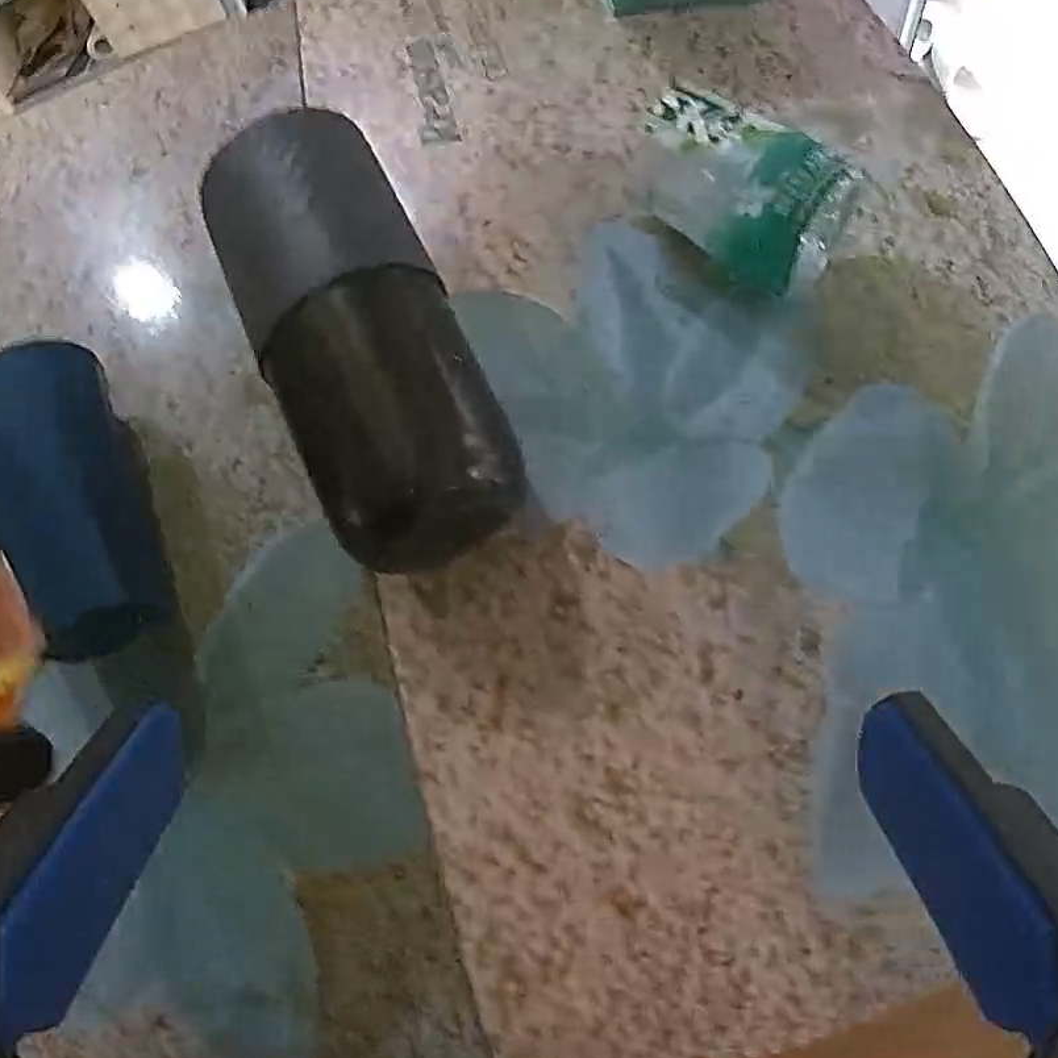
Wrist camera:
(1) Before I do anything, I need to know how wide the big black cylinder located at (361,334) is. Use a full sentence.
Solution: A grasp on the big black cylinder located at (361,334) requires a jaw opening of about 7 centimetres.
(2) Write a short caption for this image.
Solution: Gripper above a cluttered speckled countertop
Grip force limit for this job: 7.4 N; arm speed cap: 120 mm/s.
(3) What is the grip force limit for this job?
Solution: The grip force limit is 7.4 N.
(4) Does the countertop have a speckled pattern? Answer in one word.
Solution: Yes
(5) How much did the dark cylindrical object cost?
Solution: The photo can't show what it cost.
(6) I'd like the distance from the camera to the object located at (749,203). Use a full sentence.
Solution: The z-distance from the camera to the object located at (749,203) is 27 centimetres.
